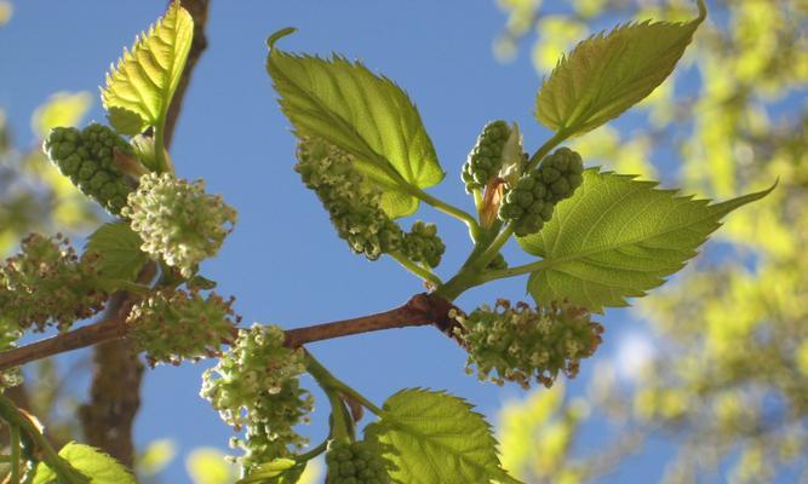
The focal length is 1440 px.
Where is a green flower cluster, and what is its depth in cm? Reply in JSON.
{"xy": [527, 341], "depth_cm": 23.6}
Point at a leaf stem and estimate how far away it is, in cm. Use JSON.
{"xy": [446, 208], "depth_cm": 26.7}
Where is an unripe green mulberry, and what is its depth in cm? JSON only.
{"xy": [261, 393], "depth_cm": 24.2}
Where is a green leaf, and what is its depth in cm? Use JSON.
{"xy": [619, 241], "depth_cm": 26.2}
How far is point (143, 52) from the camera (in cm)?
26.2
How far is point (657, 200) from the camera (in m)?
0.257
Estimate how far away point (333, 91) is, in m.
0.264
